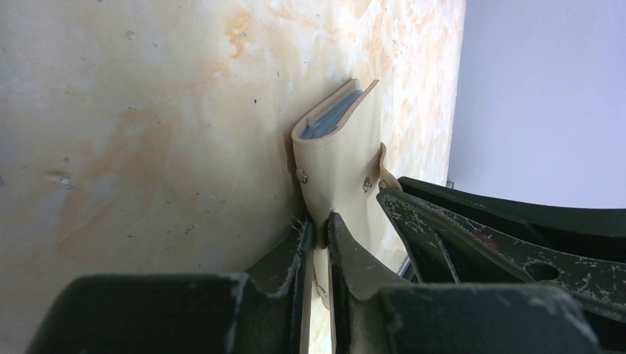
1. Which of point (393, 122) and point (219, 114) is at the front, depth-wise?
point (219, 114)
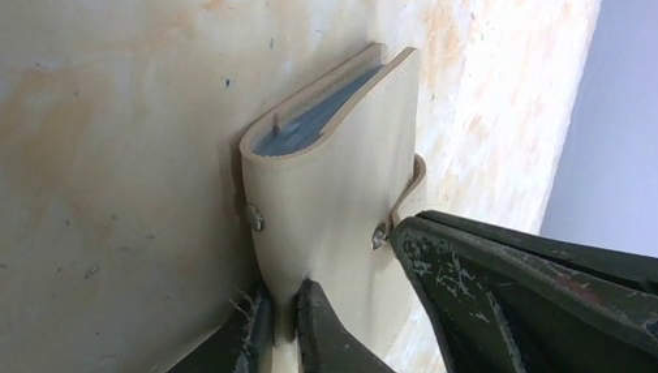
2. Which of point (202, 11) and point (26, 277) is at the front, depth-wise?
point (26, 277)
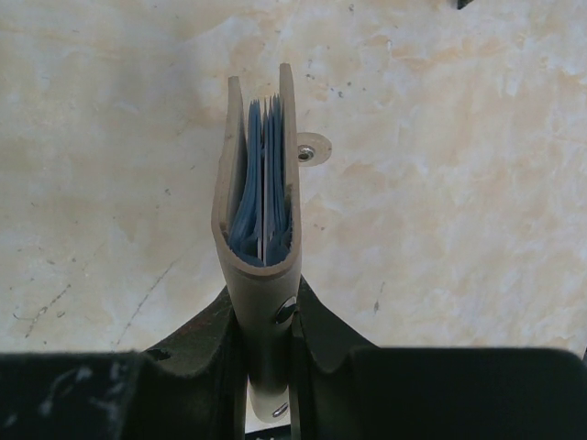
3. Which of point (95, 147) and point (173, 253) is at the front, depth-wise?
point (95, 147)
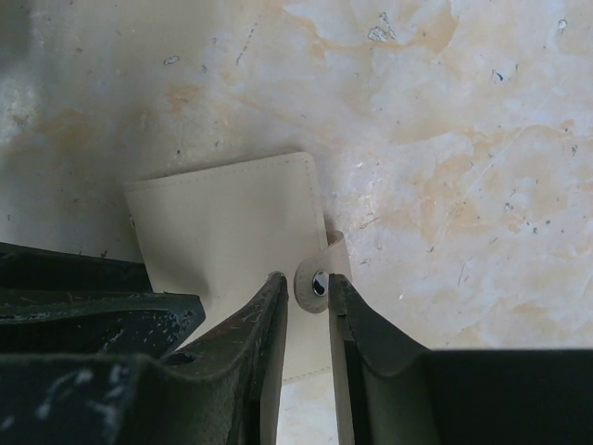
4. Which of point (318, 345) and point (45, 283) is at the front, depth-wise?
point (45, 283)
